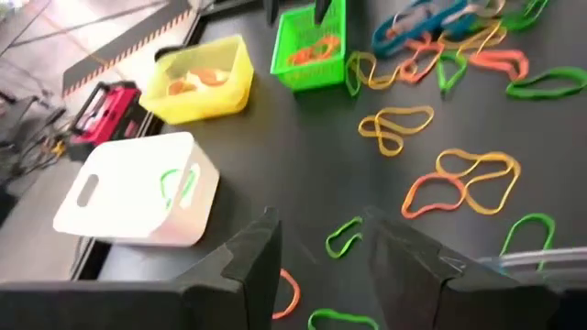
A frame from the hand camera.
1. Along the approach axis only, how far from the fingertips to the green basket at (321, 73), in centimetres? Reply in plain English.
37.0 centimetres along the approach axis.
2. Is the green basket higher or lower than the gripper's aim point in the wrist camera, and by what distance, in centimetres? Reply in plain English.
3.6 centimetres up in the tool frame.
